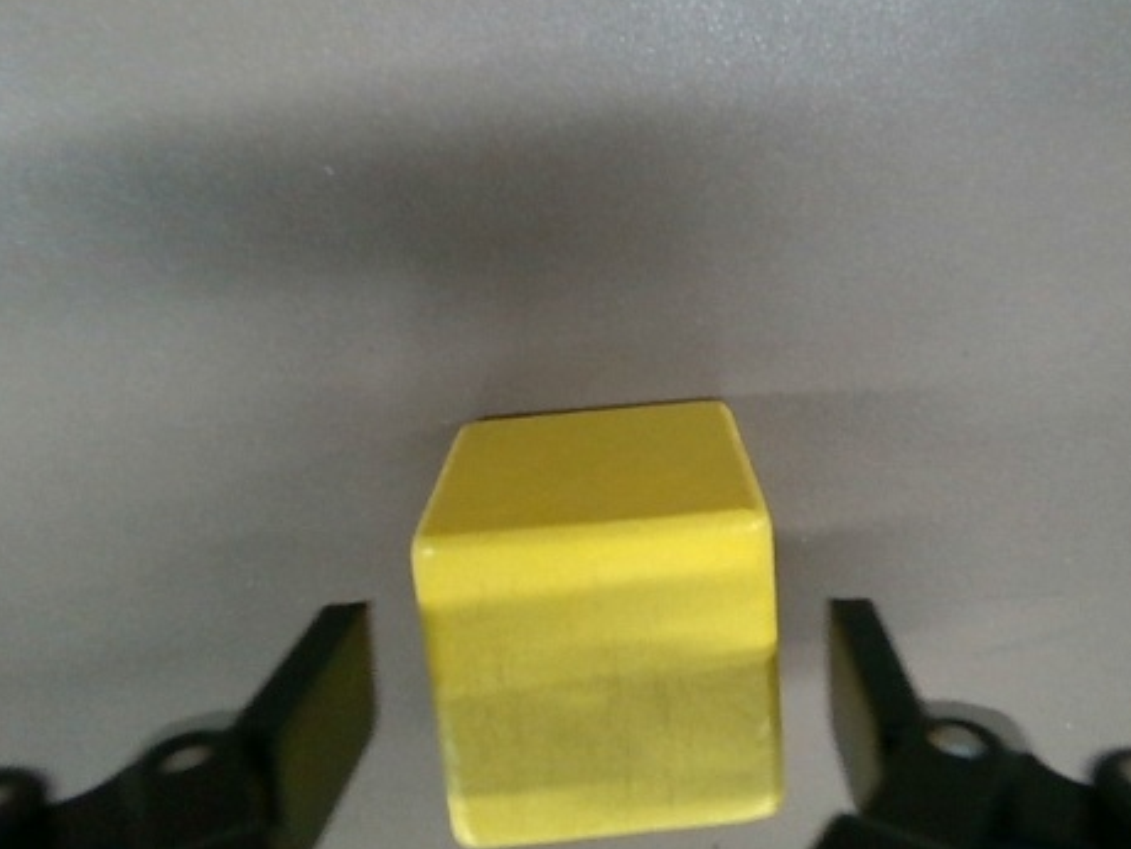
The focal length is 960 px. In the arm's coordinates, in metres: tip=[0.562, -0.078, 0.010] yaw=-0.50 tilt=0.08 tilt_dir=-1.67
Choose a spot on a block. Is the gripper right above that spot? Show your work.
Block: at (598, 650)
Spot straight below the gripper: (599, 633)
Error right in the picture ≈ 0.001 m
Error up in the picture ≈ 0.017 m
Picture right, in the arm's axes = (cos(yaw), sin(yaw)) = (cos(-0.50), sin(-0.50)) = (0.878, -0.479)
Picture up, in the arm's axes = (-sin(yaw), cos(yaw)) = (0.479, 0.878)
Move = error right × picture right + error up × picture up = 0.001 × (0.878, -0.479) + 0.017 × (0.479, 0.878) = (0.009, 0.014) m
Target = tip + move = (0.562, -0.078) + (0.009, 0.014) = (0.571, -0.064) m
Length of the move = √(0.009² + 0.014²) = 0.017 m
Lined up (within 0.02 m)? 0.017 < 0.02, so yes
